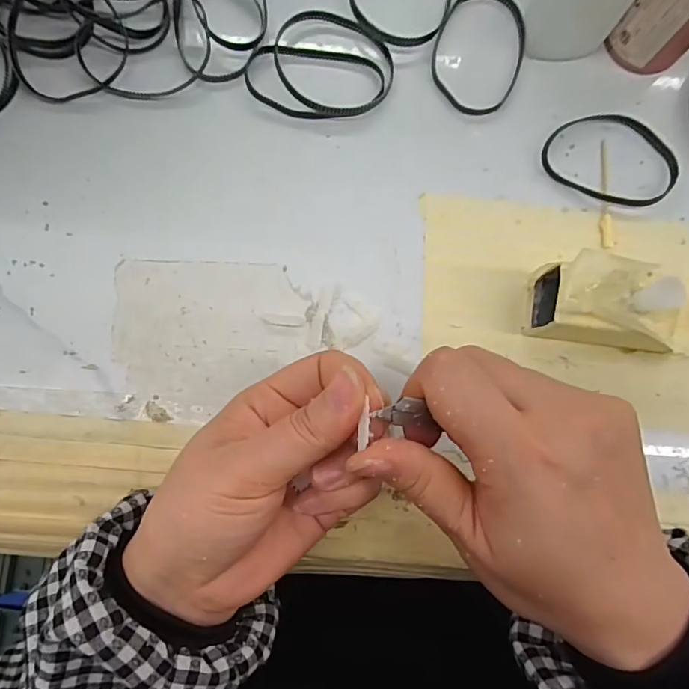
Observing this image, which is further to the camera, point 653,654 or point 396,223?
point 396,223

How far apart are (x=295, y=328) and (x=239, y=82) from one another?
13.5 centimetres

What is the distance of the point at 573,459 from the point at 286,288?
16.2 cm

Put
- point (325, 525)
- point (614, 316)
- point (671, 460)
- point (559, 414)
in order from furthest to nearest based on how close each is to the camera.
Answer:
1. point (671, 460)
2. point (614, 316)
3. point (325, 525)
4. point (559, 414)

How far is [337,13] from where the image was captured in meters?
0.286

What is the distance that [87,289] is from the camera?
0.828 ft

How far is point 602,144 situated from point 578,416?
0.192m

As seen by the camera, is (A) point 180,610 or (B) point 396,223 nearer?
(A) point 180,610

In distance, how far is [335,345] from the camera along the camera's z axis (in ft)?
0.853

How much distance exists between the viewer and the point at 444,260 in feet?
0.908

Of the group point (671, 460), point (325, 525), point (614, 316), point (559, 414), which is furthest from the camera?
point (671, 460)

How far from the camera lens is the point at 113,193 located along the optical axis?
10.36 inches

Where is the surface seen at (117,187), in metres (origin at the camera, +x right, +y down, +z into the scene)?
(-0.123, -0.083, 0.264)

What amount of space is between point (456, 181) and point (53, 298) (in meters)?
0.225

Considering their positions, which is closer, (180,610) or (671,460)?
(180,610)

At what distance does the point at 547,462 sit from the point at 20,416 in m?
0.248

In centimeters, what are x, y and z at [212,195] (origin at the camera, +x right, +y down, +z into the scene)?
(-7.2, -7.8, 26.8)

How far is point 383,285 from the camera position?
26.9 centimetres

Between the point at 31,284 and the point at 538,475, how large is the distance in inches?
10.10

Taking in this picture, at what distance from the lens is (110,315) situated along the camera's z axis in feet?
0.828

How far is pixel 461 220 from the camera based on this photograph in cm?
28.1

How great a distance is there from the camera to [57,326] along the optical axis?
0.249m

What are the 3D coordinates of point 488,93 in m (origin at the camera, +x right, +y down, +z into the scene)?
(0.075, -0.132, 0.290)
